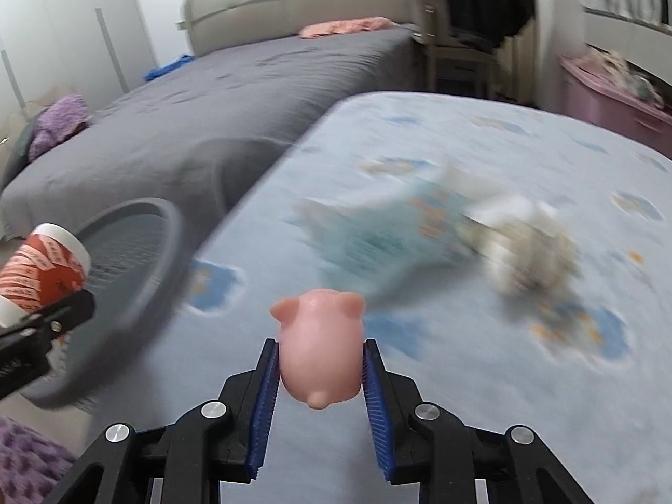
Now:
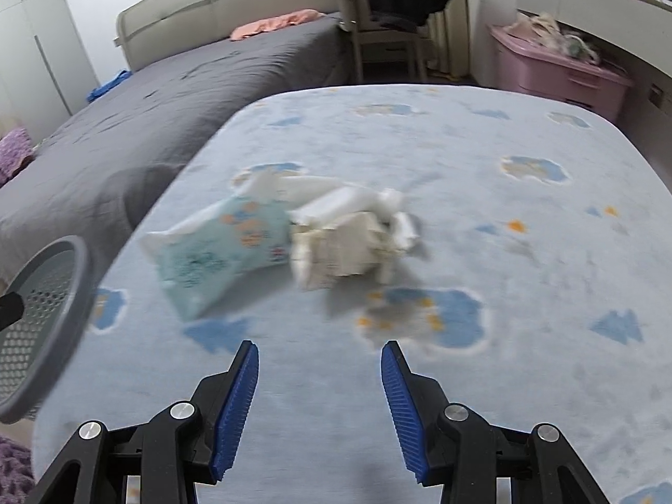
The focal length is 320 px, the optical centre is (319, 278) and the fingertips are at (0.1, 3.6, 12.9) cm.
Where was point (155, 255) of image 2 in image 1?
[316, 228]
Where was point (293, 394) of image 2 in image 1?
[484, 404]
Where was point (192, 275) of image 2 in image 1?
[366, 259]
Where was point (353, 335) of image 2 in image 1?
[533, 343]
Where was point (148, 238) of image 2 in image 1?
[312, 206]
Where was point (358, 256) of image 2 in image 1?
[553, 264]
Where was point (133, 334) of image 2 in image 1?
[256, 320]
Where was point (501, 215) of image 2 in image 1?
[623, 245]
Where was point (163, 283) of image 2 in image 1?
[321, 263]
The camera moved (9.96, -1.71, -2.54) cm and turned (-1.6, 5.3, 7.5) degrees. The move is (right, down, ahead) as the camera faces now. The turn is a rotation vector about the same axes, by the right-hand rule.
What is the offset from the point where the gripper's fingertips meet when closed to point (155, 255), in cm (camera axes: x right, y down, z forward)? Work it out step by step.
Match in image 1: (316, 228)
Lens distortion: too large to triangulate
Depth by eye ~ 22.1 cm
Right of the camera ~ -12.5 cm
Down from the camera ~ -1.7 cm
From the fingertips = (right, down, depth) - fingertips = (-12.5, -1.7, 22.1) - (0.1, 3.6, 12.9) = (-12.6, -5.3, 9.2) cm
If I closed now, would that point be between the fingertips? no
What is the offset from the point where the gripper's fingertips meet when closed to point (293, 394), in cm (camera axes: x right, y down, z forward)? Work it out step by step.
Match in image 1: (484, 404)
Lens distortion: too large to triangulate
Depth by eye ~ 18.4 cm
Right of the camera ~ -1.6 cm
Down from the camera ~ 7.0 cm
From the fingertips = (right, down, depth) - fingertips = (-1.6, 7.0, 18.4) - (0.1, 3.6, 12.9) = (-1.7, 3.4, 5.5) cm
If I closed now, would that point be between the fingertips? no
